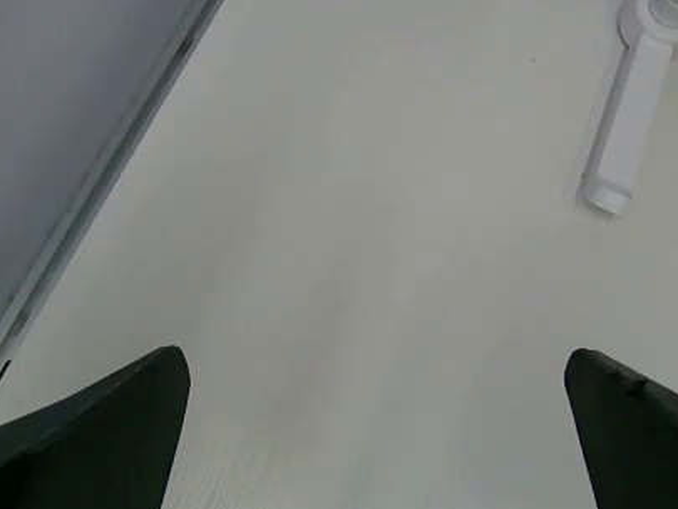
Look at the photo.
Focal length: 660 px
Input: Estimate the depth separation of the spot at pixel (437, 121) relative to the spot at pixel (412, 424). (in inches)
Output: Roughly 3.1 inches farther from the camera.
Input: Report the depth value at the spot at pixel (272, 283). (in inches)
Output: About 17.8 inches from the camera.
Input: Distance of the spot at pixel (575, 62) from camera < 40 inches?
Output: Yes
